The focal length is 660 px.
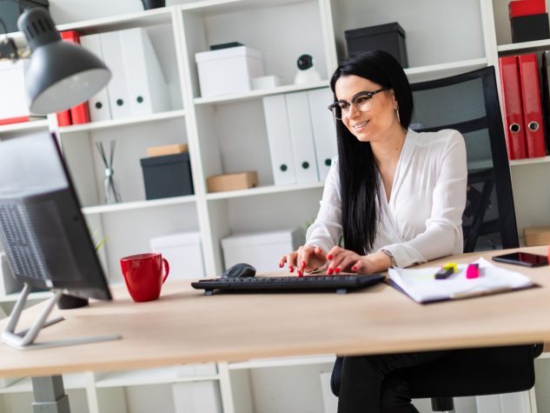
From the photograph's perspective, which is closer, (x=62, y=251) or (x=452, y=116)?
(x=62, y=251)

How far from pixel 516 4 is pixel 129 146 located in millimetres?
1863

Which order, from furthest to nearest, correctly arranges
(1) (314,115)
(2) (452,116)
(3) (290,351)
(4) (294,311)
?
1. (1) (314,115)
2. (2) (452,116)
3. (4) (294,311)
4. (3) (290,351)

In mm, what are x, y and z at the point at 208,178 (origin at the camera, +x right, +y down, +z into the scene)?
(-296, -123, 2925)

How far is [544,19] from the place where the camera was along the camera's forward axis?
2.63 meters

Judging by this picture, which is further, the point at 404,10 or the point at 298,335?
the point at 404,10

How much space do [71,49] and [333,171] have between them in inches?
42.5

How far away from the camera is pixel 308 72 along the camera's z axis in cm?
281

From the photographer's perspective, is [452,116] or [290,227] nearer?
[452,116]

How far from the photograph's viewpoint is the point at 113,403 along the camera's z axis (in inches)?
124

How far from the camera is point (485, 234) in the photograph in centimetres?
208

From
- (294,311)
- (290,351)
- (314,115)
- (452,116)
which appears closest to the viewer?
(290,351)

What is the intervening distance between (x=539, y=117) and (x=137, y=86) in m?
1.68

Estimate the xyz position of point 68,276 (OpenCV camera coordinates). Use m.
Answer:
(-0.38, 0.13, 1.21)

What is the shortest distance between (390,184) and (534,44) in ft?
3.34

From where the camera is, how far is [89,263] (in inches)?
45.6

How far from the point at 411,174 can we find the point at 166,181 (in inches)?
50.4

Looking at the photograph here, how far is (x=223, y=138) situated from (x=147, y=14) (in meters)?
0.67

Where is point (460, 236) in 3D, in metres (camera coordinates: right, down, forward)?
(0.52, 0.09, 1.86)

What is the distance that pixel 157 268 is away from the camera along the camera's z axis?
1.53m

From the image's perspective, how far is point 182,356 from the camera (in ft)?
3.51

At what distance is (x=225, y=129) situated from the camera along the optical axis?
318cm

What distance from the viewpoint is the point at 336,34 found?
9.36 ft
